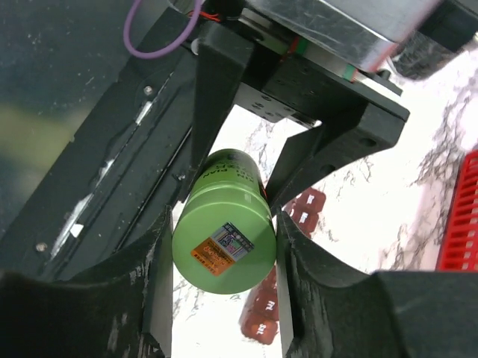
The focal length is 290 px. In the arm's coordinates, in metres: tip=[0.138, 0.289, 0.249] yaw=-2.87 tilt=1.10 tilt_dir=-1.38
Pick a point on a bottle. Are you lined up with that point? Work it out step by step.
Bottle: at (224, 235)
Spot straight below the gripper: (229, 219)
Error right in the image ≈ -0.004 m
Error up in the image ≈ -0.009 m
Image right, in the arm's axes = (cos(yaw), sin(yaw)) = (cos(-2.87), sin(-2.87)) = (-0.963, -0.268)
Image up, in the arm's axes = (-sin(yaw), cos(yaw)) = (0.268, -0.963)
Move = error right · image right + error up · image up = -0.004 · (-0.963, -0.268) + (-0.009) · (0.268, -0.963) = (0.001, 0.010) m
New position = tip + move = (0.138, 0.289) + (0.001, 0.010) = (0.139, 0.299) m
Length of the move = √(0.001² + 0.010²) = 0.010 m
Lined up (within 0.02 m)? 0.010 < 0.02, so yes
